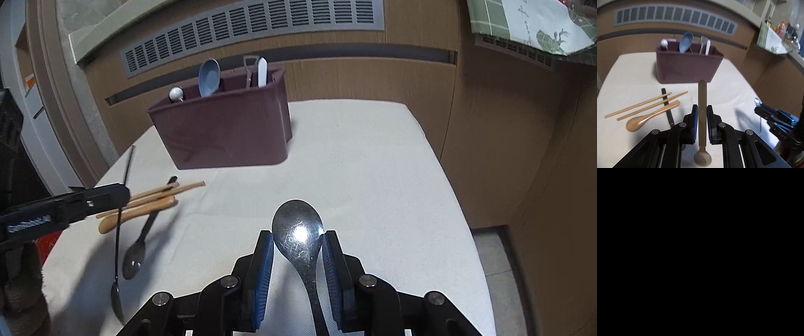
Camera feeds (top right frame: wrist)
The distance between the lens and the cream-clothed counter at 628,72 is 230 mm.
Measured from the camera, the grey vent at 672,19 is 277 mm away.
The z-distance from the camera to the point at 667,89 is 236 mm.
The distance from the camera to the point at 725,96 is 277 mm.
The estimated depth of the dark spoon at 703,116 from the camera is 101 mm.
The z-distance from the camera to the maroon caddy at 686,68 is 230 mm.
The range from the camera to the point at 634,137 is 121 mm.
The estimated depth of the point at 728,85 from the camera is 326 mm.
